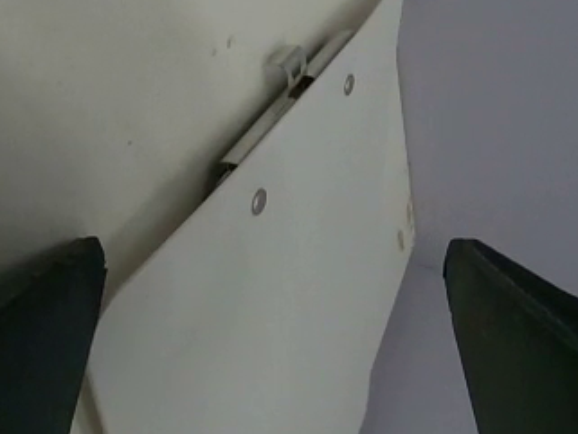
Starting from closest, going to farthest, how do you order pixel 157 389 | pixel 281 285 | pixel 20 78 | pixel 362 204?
pixel 20 78, pixel 157 389, pixel 281 285, pixel 362 204

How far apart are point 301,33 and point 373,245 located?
0.196 m

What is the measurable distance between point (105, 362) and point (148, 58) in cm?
6.9

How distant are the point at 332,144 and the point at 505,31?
109 mm

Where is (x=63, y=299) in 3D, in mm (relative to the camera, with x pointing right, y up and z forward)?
(-40, -15, 128)

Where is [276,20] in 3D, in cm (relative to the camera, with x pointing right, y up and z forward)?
(-0.4, 5.9, 20.9)

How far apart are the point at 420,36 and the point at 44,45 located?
0.256 m

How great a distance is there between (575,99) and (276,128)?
0.646ft

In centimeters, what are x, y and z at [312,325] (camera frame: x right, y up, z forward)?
(1.0, -4.7, 32.2)

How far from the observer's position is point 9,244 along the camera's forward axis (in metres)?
0.128

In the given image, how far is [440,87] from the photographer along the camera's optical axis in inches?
14.84

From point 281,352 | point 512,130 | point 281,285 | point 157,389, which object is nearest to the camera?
point 157,389

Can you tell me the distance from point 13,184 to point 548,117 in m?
0.309

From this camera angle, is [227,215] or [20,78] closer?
[20,78]

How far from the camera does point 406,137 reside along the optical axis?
431 millimetres

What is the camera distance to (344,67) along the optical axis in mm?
270

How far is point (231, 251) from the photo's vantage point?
0.214 metres

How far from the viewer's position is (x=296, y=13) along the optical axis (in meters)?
0.221

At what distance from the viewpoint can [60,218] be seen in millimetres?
139

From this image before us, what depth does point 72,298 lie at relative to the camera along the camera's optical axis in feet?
0.436

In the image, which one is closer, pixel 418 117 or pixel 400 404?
pixel 418 117

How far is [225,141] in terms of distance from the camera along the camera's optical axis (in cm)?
20.0

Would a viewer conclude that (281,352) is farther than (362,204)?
No
